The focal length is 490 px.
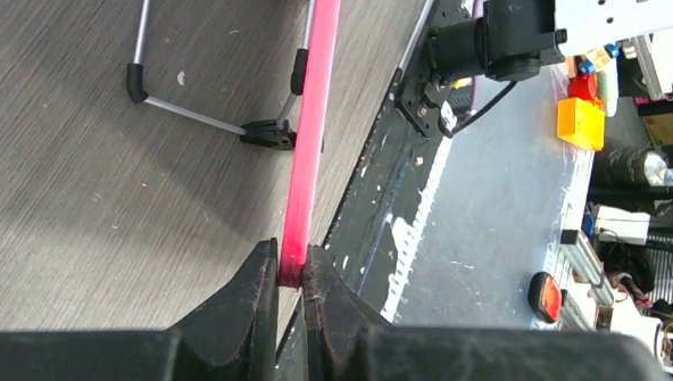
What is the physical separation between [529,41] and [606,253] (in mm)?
3746

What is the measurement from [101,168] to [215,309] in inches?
9.89

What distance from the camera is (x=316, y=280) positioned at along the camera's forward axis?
0.109 m

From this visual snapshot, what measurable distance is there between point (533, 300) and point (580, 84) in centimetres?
41.5

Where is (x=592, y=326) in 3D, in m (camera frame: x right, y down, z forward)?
(0.477, 0.255, 0.954)

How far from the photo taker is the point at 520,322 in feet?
2.462

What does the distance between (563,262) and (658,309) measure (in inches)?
121.27

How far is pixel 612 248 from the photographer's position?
371.6 cm

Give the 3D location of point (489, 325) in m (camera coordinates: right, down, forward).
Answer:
(0.205, 0.183, 0.682)

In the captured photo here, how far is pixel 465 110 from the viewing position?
64.7cm

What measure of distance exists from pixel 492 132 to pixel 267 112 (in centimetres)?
40.7

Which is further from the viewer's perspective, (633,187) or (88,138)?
(633,187)

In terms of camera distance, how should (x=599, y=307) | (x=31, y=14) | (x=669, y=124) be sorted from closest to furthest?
(x=31, y=14), (x=599, y=307), (x=669, y=124)

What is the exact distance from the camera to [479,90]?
2.251 ft

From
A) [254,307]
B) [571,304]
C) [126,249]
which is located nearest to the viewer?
[254,307]

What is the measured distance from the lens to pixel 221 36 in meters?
0.375

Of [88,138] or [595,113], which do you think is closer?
[88,138]

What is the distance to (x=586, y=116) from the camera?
0.891 m

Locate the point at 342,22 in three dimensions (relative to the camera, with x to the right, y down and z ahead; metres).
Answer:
(0.005, -0.164, 0.482)

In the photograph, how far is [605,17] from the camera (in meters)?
0.452

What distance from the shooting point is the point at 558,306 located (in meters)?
0.791

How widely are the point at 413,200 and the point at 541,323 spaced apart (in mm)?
392

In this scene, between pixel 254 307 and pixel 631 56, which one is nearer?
pixel 254 307
